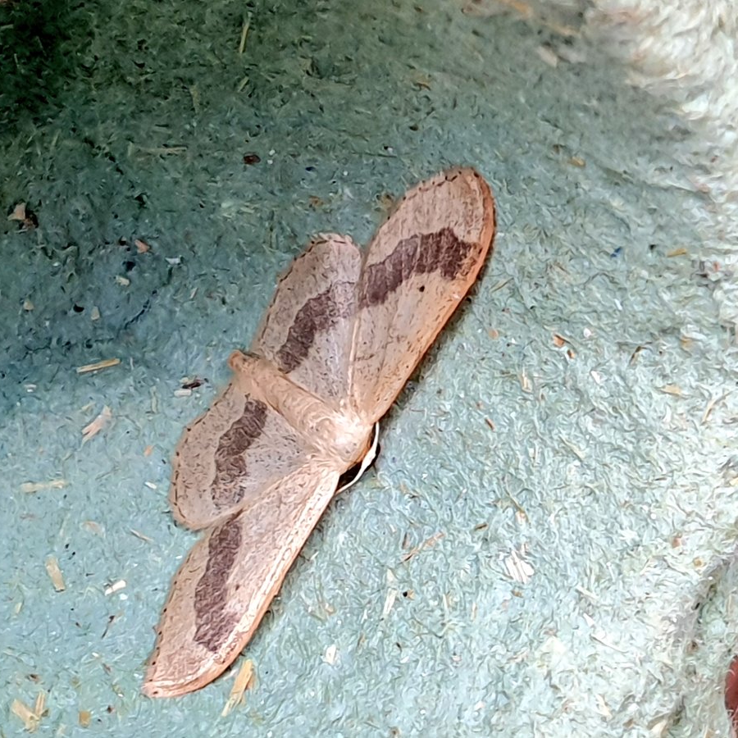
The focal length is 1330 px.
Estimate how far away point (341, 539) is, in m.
0.06
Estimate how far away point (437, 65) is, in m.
0.05
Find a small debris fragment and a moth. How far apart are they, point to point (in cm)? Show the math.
Small debris fragment: at (240, 686), depth ~ 5.8 cm
Moth: at (307, 412), depth ~ 6.0 cm
Offset across the image ~ 1.2 cm
Depth offset = 6.0 - 5.8 = 0.2 cm
Total distance = sqrt(offset across the image**2 + depth offset**2) = sqrt(1.2**2 + 0.2**2) = 1.2 cm
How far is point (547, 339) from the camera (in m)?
0.05
